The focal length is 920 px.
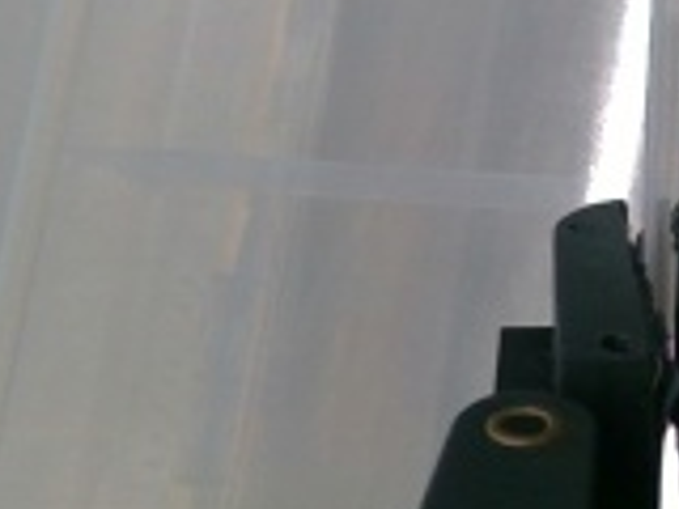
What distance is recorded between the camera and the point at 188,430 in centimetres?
25.2

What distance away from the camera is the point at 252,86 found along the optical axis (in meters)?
0.26

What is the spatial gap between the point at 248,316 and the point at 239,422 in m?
0.03

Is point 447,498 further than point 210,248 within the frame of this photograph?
No

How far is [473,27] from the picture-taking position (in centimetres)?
21.9

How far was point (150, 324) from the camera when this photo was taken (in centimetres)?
26.3

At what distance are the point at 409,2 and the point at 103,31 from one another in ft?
0.32

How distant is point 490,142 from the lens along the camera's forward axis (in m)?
0.21

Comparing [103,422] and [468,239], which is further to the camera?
[103,422]

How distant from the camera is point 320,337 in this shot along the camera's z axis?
23.3 cm

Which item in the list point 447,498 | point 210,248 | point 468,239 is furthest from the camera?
point 210,248

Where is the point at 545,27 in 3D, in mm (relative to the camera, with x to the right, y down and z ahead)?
(47, -53, 207)

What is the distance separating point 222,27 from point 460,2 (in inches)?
2.85

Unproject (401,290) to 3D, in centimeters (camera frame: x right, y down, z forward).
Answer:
(1.5, 0.8, 22.0)

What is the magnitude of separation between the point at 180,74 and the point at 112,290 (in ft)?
0.20

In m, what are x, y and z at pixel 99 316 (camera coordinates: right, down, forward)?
(-0.062, 0.016, 0.272)

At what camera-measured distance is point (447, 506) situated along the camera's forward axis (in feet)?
0.22

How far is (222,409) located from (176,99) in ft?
0.28

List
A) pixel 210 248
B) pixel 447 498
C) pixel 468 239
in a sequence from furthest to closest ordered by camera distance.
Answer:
pixel 210 248 > pixel 468 239 > pixel 447 498

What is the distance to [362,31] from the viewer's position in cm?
23.8

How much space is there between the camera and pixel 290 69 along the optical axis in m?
0.25

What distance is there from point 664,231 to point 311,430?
12.4 cm
